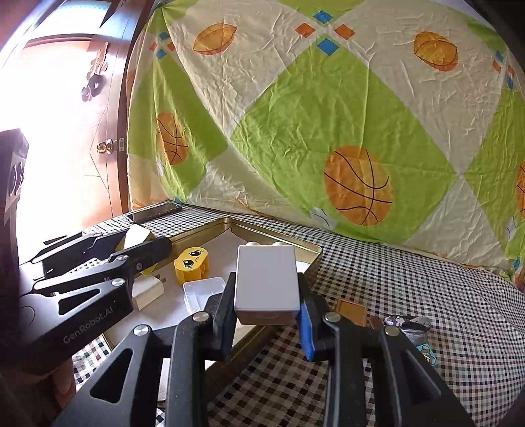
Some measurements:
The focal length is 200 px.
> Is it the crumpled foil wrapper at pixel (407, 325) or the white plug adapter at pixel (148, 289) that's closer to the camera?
crumpled foil wrapper
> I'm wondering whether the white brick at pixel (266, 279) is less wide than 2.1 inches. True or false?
True
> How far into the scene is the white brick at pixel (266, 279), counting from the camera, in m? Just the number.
0.097
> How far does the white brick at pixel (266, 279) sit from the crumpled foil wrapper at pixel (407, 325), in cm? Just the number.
18.9
